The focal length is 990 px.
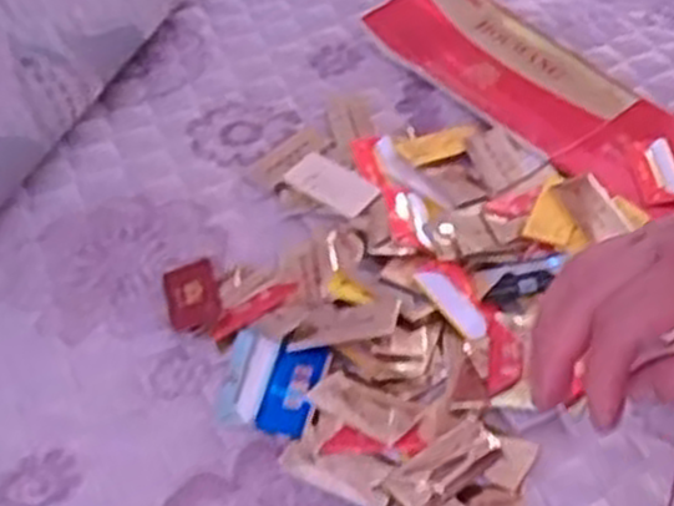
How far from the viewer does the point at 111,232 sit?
1.958 feet

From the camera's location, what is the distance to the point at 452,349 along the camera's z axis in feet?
1.65

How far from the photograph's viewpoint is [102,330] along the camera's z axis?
1.788 ft

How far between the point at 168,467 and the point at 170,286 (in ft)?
0.35

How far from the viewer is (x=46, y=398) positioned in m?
0.52

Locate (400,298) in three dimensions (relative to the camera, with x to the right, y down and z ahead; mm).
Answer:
(34, 23, 512)

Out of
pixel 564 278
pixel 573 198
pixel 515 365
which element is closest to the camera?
pixel 564 278

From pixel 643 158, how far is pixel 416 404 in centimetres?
21.3

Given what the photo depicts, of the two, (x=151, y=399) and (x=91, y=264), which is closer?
(x=151, y=399)

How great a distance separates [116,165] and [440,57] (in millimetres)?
206

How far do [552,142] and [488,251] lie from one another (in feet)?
0.34

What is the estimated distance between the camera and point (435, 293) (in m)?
0.51

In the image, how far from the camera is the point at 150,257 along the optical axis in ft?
1.89

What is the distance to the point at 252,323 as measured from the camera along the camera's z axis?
0.52m

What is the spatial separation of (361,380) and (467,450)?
0.06m

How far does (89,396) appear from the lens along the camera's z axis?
1.710 ft

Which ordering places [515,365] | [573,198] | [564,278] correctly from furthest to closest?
1. [573,198]
2. [515,365]
3. [564,278]

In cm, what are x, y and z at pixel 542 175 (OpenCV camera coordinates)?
(12.0, -4.6, 57.2)

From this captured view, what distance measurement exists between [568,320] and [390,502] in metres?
0.14

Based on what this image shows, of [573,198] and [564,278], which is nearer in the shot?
[564,278]

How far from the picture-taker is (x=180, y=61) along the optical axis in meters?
0.69

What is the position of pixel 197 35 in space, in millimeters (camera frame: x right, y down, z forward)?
(-85, -143, 712)
